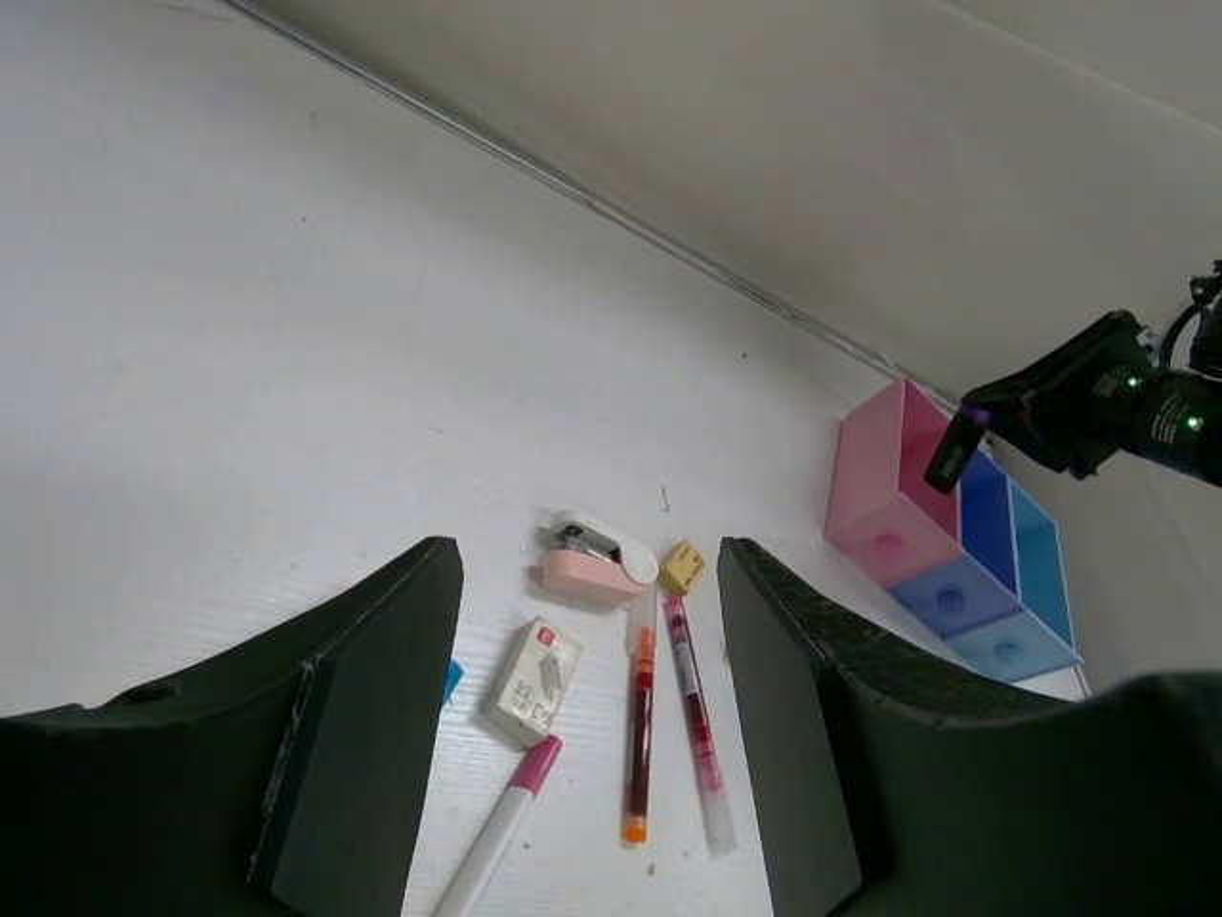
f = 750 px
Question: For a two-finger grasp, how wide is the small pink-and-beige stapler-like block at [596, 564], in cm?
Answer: 4.1 centimeters, roughly.

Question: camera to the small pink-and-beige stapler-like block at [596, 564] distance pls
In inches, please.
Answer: Estimated at 15.8 inches.

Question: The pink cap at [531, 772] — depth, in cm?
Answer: Close to 34.0 centimeters.

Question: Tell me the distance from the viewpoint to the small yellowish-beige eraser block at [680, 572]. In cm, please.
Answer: About 45.5 centimeters.

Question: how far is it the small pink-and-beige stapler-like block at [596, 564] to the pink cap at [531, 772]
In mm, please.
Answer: Straight line: 111 millimeters.

